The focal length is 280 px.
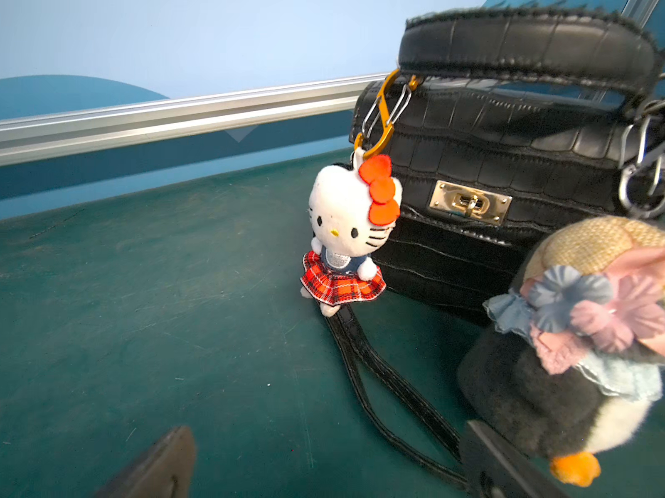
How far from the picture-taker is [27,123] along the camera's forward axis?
0.282m

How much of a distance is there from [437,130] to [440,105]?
0.013 m

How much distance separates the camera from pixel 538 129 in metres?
0.148

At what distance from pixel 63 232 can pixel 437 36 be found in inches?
14.28

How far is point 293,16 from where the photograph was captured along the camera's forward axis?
363 millimetres

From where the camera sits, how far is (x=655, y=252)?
0.099 meters

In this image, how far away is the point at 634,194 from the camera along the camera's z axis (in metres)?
0.130

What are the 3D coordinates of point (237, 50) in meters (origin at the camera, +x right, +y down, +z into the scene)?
(-0.118, -0.230, 0.356)

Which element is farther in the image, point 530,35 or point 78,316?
point 78,316

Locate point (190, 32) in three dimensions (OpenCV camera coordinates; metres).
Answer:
(-0.163, -0.230, 0.327)

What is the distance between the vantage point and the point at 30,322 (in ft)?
0.690

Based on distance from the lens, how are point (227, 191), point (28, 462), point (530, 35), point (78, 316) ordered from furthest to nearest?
point (227, 191) → point (78, 316) → point (28, 462) → point (530, 35)

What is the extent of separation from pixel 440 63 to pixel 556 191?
0.089 m

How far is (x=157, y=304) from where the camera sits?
22.2cm

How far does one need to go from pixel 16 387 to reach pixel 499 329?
0.299m

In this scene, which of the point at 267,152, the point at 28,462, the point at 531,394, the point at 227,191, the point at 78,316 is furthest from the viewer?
the point at 267,152

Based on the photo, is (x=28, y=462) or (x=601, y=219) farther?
(x=28, y=462)

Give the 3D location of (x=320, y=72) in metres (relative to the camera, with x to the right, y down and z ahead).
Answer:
(-0.017, -0.231, 0.401)

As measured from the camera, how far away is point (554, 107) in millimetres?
146

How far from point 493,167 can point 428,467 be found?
15.8cm

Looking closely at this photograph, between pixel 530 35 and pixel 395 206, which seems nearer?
pixel 530 35

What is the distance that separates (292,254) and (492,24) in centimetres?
20.1

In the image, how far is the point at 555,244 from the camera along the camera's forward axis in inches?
4.83
